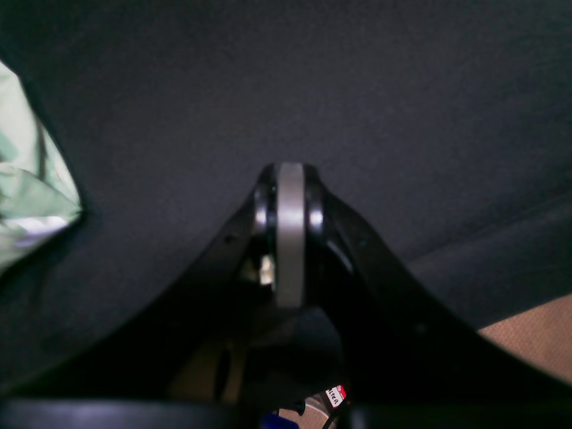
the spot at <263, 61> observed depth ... 207 millimeters
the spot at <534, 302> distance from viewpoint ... 206 millimeters
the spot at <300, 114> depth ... 208 millimeters
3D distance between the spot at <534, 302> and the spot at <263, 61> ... 233 millimeters
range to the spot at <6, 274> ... 234 millimeters
